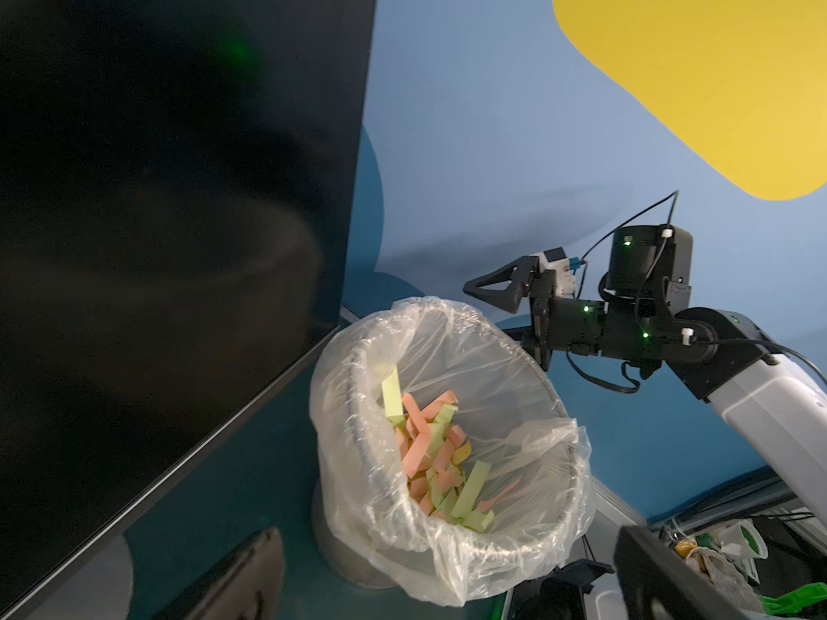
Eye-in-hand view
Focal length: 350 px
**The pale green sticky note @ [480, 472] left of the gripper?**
no

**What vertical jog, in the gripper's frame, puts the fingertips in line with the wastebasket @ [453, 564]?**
Move 166 mm down.

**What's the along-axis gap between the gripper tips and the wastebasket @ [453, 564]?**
I'd say 89 mm.

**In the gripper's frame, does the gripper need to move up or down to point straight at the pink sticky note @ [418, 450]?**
You'd move down.

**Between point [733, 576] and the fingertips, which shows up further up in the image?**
The fingertips are further up in the image.

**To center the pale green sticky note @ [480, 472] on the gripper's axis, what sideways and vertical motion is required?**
Go 36 mm right and 270 mm down.

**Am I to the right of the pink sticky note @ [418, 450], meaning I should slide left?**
yes

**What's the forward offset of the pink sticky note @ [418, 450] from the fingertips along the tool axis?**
Estimated 265 mm.

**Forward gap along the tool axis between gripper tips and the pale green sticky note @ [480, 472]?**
259 mm.

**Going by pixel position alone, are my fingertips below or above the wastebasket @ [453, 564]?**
In the shot, the fingertips are above the wastebasket @ [453, 564].

